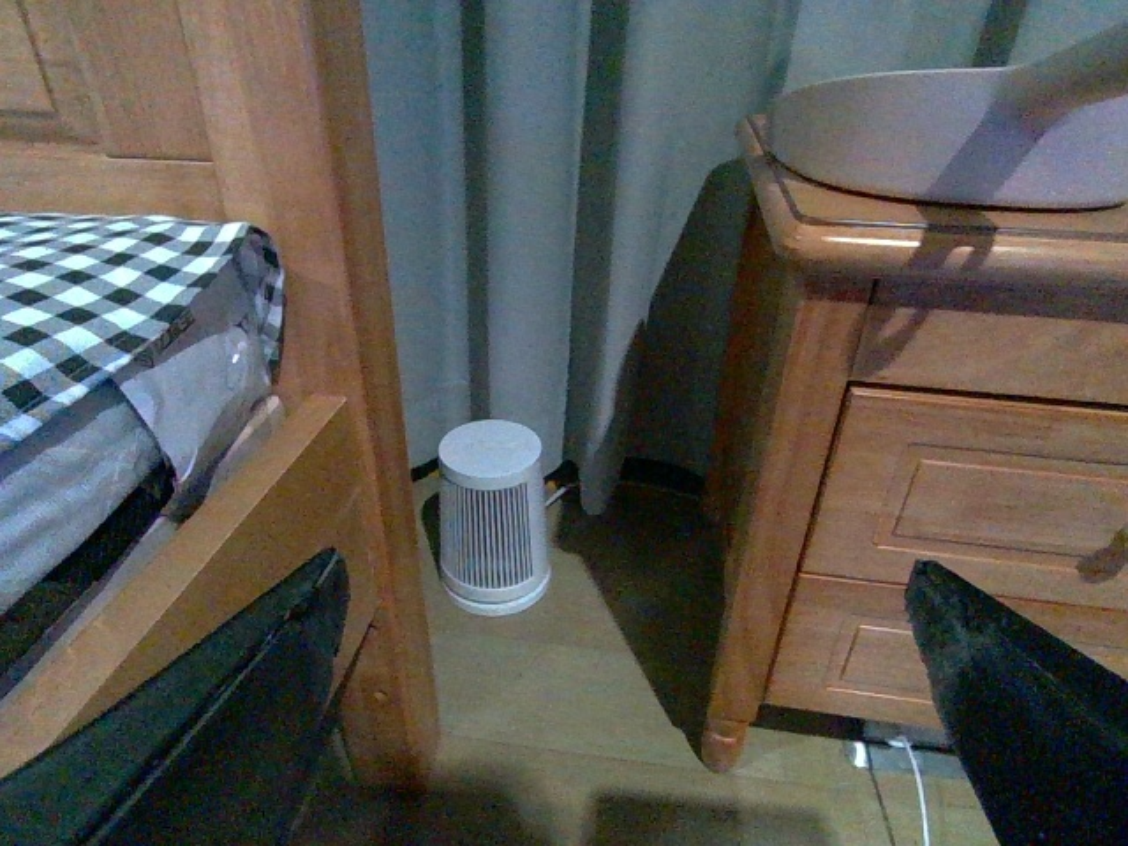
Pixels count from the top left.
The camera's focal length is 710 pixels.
* **object width the small white slatted canister:** 115 millimeters
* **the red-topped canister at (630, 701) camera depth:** No red-topped canister in view
* **checked cover (x, y):** (104, 337)
* **nightstand position in the image:** (915, 459)
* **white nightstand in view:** False
